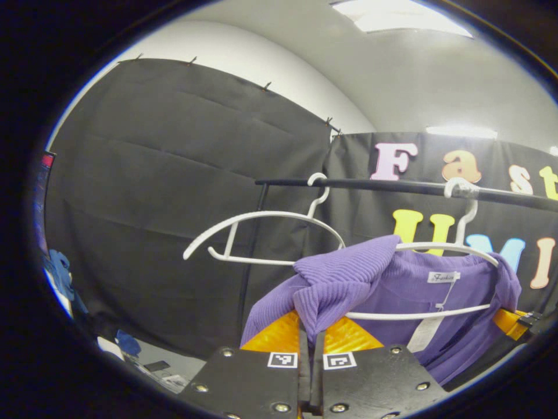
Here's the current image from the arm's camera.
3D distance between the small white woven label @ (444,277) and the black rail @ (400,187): 16.4 centimetres.
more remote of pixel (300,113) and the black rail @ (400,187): Pixel (300,113).
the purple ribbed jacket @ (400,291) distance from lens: 16.8 centimetres.
